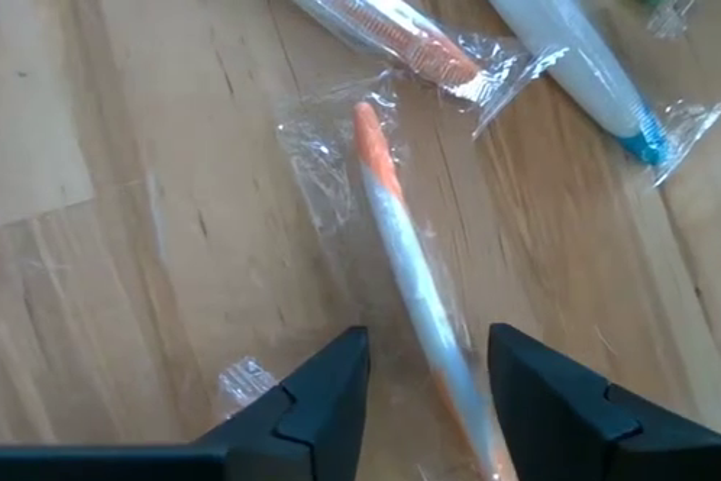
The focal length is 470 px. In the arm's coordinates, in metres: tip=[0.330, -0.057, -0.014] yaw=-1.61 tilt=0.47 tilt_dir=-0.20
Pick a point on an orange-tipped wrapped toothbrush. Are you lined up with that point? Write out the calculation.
Orange-tipped wrapped toothbrush: pixel (403, 239)
Spot straight below the gripper: (436, 341)
Gap right in the picture ≈ -0.008 m
Gap up in the picture ≈ 0.024 m
Picture right, in the arm's axes = (cos(yaw), sin(yaw)) = (cos(-1.61), sin(-1.61)) = (-0.039, -0.999)
Picture up, in the arm's axes = (-sin(yaw), cos(yaw)) = (0.999, -0.039)
Move = gap right * picture right + gap up * picture up = -0.008 * (-0.039, -0.999) + 0.024 * (0.999, -0.039) = (0.024, 0.007) m
Goal = tip + move = (0.330, -0.057) + (0.024, 0.007) = (0.354, -0.050) m
Length of the move = sqrt(0.024^2 + 0.007^2) = 0.025 m
Lined up (within 0.02 m)? 0.025 >= 0.02, so no
